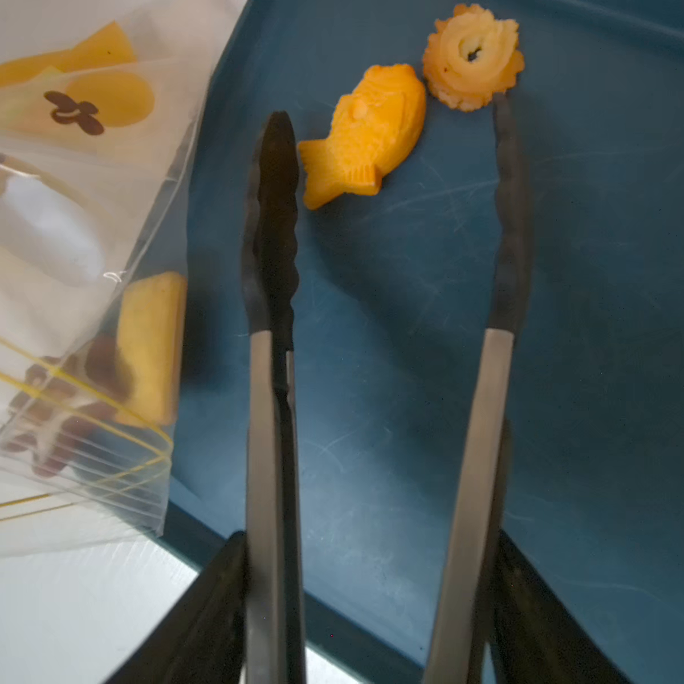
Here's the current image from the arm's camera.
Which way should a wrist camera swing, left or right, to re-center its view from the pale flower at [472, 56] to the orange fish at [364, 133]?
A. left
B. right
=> A
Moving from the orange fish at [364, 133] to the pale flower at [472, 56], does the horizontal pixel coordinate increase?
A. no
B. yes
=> B
